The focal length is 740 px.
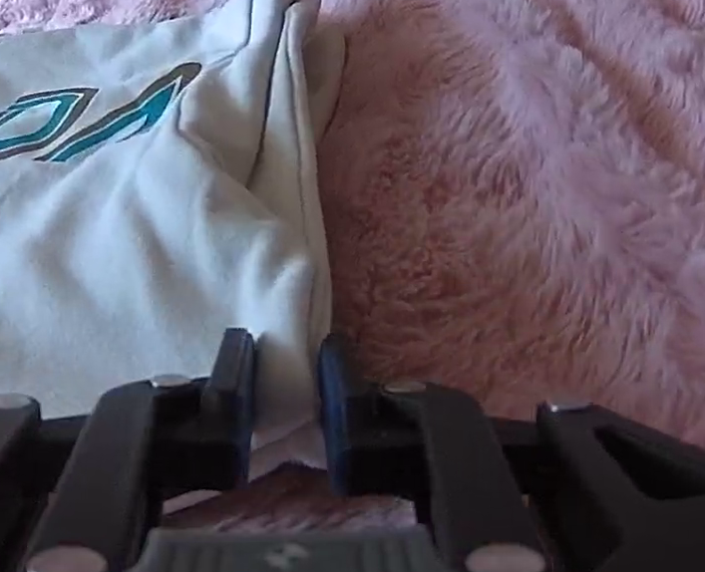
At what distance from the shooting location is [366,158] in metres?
0.260

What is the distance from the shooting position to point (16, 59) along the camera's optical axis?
358mm

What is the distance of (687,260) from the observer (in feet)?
0.612

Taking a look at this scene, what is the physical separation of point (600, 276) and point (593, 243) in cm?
1.3

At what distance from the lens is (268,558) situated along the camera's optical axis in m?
0.064

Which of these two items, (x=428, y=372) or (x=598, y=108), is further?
(x=598, y=108)

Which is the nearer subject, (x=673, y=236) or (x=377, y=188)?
(x=673, y=236)

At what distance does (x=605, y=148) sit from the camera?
22.7 centimetres

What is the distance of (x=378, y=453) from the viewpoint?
91 millimetres

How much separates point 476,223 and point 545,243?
2.4 centimetres

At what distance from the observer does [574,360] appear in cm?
17.8

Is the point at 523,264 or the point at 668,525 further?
the point at 523,264

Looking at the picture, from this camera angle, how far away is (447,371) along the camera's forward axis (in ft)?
0.615

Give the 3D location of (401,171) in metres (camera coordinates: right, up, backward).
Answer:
(0.017, 0.038, -0.250)

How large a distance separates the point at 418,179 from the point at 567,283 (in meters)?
0.070

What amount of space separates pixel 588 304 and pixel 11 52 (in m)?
0.332

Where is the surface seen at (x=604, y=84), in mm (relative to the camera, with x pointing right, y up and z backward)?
(92, 70, -251)
